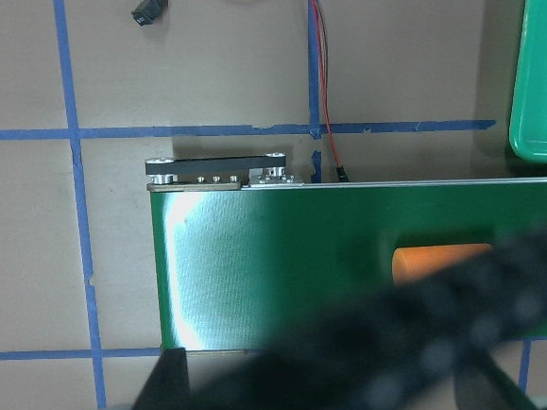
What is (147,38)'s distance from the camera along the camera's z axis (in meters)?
0.418

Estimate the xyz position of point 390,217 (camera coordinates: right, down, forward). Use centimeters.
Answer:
(10.3, 1.1, 38.4)

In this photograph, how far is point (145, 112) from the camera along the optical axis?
432mm

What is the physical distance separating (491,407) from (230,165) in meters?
0.302

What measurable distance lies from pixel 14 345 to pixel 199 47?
37.4 centimetres

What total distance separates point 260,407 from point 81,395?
44.1 cm

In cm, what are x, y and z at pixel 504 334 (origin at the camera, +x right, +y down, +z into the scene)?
(12.4, 7.0, 23.3)

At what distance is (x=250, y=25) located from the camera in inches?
16.40

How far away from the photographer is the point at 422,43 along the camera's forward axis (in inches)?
16.62

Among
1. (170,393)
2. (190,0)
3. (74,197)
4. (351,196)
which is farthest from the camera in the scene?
(74,197)

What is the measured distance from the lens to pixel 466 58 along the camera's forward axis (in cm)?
42.5

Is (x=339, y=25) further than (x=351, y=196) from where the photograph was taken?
Yes

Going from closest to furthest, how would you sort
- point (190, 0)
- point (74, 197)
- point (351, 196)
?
point (351, 196)
point (190, 0)
point (74, 197)

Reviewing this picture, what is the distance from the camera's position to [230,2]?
1.352 feet

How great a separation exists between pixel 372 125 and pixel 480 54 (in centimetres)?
12.5

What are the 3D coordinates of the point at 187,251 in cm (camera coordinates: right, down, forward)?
(-7.6, 4.1, 38.8)

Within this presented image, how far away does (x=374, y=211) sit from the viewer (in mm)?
382

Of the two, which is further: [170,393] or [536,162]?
[536,162]

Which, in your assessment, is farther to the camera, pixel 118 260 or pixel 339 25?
pixel 118 260

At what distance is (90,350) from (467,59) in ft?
1.631

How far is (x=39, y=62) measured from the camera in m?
0.421

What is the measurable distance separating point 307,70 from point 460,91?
154mm

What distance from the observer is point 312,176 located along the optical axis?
0.447m
